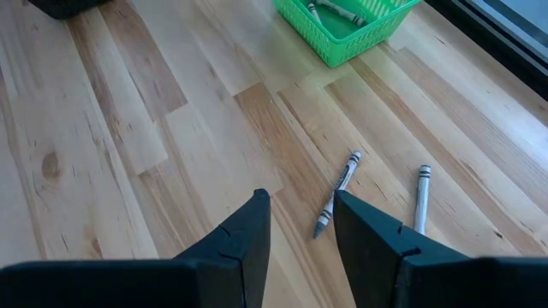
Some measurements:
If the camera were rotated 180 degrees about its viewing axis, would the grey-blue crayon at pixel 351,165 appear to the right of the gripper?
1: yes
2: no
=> 2
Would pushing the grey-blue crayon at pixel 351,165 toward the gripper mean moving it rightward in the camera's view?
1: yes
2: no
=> 2
